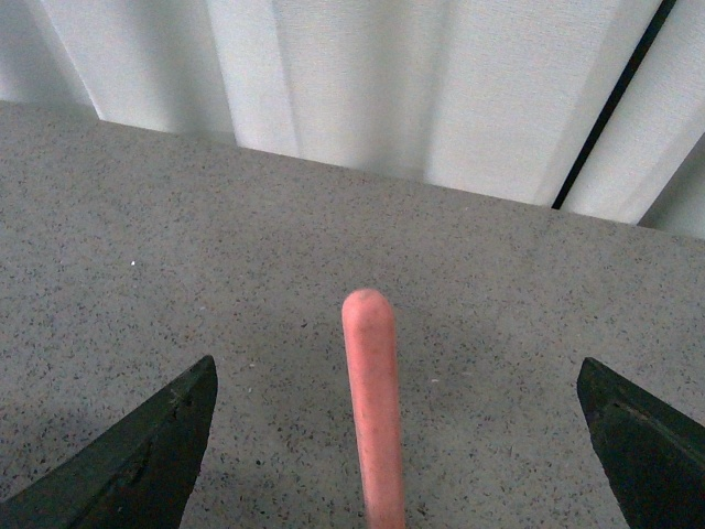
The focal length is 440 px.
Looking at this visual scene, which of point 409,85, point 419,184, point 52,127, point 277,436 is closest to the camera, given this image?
point 277,436

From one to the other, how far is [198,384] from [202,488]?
0.179m

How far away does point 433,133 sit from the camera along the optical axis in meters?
0.370

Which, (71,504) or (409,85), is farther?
(409,85)

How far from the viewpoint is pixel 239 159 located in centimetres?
40.9

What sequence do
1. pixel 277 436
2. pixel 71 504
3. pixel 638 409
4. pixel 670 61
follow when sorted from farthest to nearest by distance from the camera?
pixel 670 61 > pixel 277 436 > pixel 638 409 > pixel 71 504

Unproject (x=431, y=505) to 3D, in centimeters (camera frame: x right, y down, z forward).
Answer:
(4.1, 12.4, 22.9)

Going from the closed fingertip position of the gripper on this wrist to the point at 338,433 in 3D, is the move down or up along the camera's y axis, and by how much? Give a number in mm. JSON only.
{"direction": "down", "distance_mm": 71}

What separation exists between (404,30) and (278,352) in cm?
25.5

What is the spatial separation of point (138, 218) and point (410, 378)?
9.98 inches

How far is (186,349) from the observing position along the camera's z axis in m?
0.284

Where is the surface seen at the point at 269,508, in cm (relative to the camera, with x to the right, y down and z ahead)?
(-4.4, 12.4, 22.7)

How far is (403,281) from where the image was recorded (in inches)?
12.72

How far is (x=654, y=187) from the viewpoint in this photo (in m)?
0.348

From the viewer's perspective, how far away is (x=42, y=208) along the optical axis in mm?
365

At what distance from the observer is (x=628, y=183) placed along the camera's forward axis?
13.43 inches

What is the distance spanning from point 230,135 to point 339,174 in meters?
0.130

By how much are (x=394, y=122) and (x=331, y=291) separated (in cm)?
17.3

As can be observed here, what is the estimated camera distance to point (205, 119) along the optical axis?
452mm

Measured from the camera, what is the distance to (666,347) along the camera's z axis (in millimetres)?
293

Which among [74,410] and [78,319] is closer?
[74,410]

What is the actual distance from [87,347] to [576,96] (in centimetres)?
36.9

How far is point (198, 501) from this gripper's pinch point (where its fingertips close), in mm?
185

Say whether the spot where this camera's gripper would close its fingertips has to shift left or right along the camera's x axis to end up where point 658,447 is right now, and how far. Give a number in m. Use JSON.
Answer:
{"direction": "right", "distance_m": 0.045}

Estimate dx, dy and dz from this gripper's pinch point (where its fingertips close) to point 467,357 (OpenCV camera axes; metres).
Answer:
(0.066, 0.034, 0.185)

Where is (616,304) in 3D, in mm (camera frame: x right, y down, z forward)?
(190, 25, 314)
